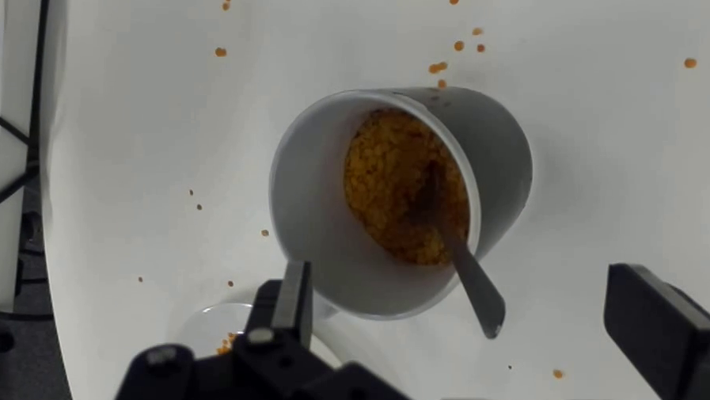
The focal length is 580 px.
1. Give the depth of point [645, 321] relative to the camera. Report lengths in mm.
~144 millimeters
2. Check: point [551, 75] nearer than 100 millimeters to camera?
no
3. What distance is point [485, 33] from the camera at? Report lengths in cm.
~27.1 centimeters
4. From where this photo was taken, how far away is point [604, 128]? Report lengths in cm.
~25.6 centimeters
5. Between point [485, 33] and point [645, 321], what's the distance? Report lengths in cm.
~16.7 centimeters
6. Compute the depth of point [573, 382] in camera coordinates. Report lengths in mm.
~287 millimeters
